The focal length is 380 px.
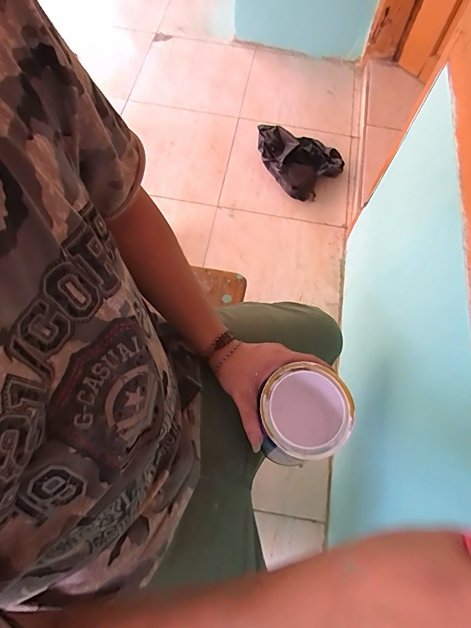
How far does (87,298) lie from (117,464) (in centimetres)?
12.5

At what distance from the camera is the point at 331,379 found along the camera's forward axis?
0.407m

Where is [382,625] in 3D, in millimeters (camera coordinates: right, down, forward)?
(74, 155, 187)

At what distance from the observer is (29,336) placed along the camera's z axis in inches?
9.00

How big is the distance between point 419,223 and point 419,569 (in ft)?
2.170

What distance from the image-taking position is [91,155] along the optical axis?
0.300 metres

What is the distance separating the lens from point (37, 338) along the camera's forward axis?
23.8cm

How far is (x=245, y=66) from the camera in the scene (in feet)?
4.660

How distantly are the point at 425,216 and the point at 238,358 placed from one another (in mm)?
489

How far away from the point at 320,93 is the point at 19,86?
4.694 ft

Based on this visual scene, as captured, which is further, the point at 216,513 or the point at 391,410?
the point at 391,410

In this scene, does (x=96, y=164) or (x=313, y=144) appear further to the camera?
(x=313, y=144)

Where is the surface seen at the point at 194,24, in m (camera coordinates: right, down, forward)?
(-0.168, -1.205, 1.548)

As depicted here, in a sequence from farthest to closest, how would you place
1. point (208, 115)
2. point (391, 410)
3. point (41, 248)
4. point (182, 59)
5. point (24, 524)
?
point (182, 59) > point (208, 115) > point (391, 410) > point (24, 524) > point (41, 248)

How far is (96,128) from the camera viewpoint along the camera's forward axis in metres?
0.287

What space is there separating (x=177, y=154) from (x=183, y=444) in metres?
1.094

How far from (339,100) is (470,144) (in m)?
1.014

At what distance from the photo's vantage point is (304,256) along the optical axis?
3.464ft

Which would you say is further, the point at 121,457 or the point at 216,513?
the point at 216,513

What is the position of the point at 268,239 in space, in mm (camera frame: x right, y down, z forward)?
(99, -218, 1086)

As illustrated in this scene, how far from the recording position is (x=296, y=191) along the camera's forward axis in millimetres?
1118

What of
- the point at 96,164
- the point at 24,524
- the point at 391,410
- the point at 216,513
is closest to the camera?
the point at 24,524

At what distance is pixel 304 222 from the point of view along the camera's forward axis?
1.118m
